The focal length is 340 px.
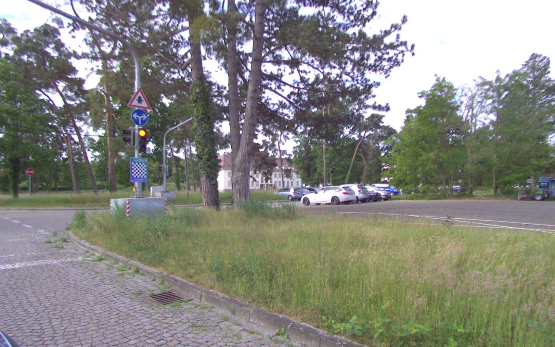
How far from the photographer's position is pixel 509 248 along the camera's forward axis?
5487 millimetres

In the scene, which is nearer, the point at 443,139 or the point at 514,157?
the point at 514,157

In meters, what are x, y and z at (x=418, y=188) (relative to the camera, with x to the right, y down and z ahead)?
(12.32, 1.24, 29.67)

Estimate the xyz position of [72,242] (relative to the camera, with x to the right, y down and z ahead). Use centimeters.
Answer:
(-594, 194, 994)

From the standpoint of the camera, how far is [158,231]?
8.27 m

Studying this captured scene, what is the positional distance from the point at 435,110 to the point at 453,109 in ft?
4.66

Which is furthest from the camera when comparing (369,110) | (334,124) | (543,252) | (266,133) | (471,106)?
(471,106)

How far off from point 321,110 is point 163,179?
17598 mm

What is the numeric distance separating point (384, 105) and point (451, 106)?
18.2 meters

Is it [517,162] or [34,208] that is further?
[34,208]

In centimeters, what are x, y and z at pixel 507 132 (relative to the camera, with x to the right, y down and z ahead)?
(1630, -277, 2396)

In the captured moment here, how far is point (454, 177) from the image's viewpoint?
29.0 metres

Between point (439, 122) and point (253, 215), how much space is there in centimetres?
2198

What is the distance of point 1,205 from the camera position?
108ft

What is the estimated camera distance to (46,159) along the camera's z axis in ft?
115

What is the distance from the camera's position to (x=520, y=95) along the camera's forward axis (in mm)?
24786

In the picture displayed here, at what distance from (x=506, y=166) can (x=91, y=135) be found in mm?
34862

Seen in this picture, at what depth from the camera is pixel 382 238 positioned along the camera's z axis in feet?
24.5

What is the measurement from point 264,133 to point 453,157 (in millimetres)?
18007

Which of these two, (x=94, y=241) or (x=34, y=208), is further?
(x=34, y=208)

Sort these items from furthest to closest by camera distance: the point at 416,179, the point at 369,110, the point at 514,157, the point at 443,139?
the point at 416,179 > the point at 443,139 > the point at 514,157 > the point at 369,110

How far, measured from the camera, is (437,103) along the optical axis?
92.3ft

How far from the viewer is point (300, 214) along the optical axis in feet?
39.8
